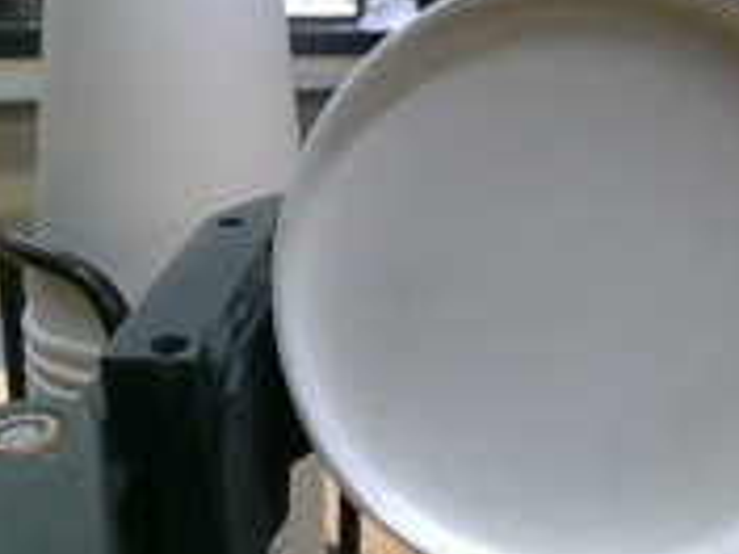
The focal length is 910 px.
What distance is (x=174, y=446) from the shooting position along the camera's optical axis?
0.252ft

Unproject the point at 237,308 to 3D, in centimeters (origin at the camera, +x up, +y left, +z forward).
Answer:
(-0.3, 1.2, 8.6)

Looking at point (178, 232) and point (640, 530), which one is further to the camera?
point (178, 232)

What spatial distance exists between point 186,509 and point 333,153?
3.6cm

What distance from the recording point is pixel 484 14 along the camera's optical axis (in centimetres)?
9.0

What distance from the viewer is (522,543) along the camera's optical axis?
0.276 ft

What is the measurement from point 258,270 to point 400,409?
2.0 centimetres

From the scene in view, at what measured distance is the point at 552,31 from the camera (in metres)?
0.090

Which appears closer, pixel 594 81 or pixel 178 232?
pixel 594 81

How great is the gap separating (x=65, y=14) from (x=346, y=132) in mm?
136

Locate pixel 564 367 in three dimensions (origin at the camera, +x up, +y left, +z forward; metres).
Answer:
(-0.009, -0.019, 0.087)

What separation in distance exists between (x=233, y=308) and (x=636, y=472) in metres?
0.040

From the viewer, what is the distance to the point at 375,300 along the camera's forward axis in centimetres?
9.0

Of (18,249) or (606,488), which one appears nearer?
(606,488)

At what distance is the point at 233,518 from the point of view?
80 mm

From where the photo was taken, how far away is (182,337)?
7.8 cm

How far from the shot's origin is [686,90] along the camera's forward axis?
0.286 feet

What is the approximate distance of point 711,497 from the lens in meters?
0.082

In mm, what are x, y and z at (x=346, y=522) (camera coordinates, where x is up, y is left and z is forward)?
(-70, 6, 265)

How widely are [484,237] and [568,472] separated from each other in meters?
0.024

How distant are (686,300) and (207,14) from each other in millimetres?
148
